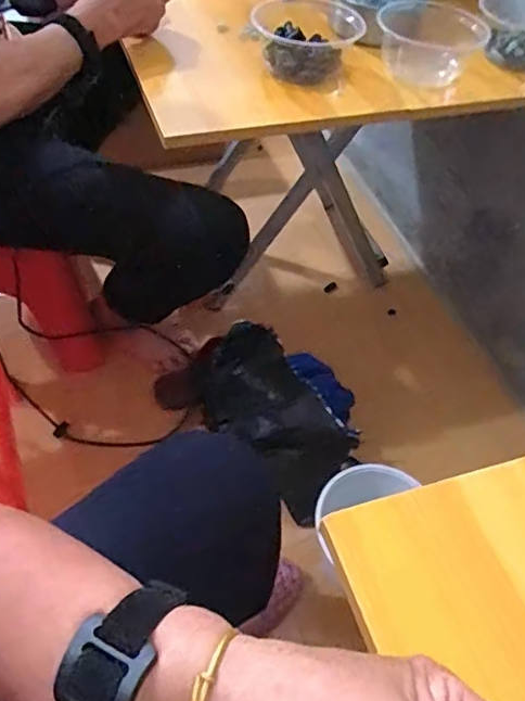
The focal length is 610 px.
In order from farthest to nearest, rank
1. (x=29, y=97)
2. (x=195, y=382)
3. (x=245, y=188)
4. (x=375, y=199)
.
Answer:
(x=375, y=199), (x=245, y=188), (x=195, y=382), (x=29, y=97)

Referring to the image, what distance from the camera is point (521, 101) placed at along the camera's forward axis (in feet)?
2.589

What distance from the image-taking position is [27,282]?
0.889 m

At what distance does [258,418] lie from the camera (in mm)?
923

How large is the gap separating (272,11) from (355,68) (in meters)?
0.129

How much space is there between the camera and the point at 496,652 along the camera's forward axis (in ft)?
1.152

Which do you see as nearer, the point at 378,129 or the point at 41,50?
the point at 41,50

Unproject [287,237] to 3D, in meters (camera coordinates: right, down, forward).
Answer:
(0.055, -0.248, 1.306)

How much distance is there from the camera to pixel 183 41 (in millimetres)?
811

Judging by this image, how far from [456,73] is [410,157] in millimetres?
729

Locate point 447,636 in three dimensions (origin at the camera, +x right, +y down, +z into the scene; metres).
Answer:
(0.104, 0.161, 0.356)

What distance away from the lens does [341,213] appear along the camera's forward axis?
4.371 ft

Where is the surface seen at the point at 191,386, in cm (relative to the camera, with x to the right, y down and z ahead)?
(-12.1, 6.0, 102.5)

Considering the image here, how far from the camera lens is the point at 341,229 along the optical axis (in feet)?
4.322

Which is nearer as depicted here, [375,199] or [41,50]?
[41,50]

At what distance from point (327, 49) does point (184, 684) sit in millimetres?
734

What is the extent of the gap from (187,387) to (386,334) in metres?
0.428

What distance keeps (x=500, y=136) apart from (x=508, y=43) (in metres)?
0.461

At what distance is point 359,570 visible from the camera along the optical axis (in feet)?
1.220

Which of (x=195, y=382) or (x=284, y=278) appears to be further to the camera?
(x=284, y=278)

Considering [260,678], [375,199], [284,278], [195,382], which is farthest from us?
[375,199]

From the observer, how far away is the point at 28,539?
27.7 centimetres

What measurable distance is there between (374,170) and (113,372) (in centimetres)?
89.9
